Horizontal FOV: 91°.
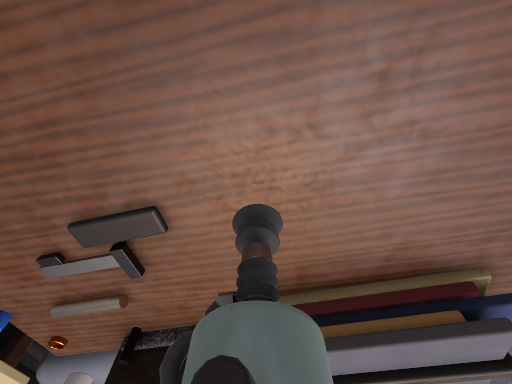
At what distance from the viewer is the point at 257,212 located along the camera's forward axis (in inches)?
4.57

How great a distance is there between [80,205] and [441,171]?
24.61 inches

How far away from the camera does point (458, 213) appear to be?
45.7 cm

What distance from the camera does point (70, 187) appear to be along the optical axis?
43.3 centimetres

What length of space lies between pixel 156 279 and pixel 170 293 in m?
0.055

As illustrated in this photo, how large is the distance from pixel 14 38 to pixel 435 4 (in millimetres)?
513

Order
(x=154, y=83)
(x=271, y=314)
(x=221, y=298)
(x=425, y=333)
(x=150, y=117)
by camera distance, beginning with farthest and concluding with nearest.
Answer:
(x=425, y=333)
(x=150, y=117)
(x=154, y=83)
(x=221, y=298)
(x=271, y=314)

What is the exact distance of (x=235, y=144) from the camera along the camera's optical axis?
0.388 m

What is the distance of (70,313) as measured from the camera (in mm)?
582

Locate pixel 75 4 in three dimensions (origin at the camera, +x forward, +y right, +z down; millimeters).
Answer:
(295, -213, -221)

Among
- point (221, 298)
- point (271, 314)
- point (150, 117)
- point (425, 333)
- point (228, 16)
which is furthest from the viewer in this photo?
point (425, 333)

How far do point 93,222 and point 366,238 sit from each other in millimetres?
513

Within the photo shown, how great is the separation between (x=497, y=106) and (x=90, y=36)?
0.554m

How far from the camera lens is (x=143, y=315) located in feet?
2.097

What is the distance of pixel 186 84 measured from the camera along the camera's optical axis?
342mm

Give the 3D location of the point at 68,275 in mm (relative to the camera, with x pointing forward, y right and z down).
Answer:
(557, -417, 186)

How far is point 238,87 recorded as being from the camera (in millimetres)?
344

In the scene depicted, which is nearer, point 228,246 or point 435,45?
point 435,45

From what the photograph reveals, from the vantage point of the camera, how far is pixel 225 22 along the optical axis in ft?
0.997

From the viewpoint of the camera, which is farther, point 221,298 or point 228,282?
point 228,282

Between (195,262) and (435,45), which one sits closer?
(435,45)

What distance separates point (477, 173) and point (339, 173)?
0.743ft

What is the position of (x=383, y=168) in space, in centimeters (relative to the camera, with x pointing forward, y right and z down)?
(40.9, 20.8, -3.8)
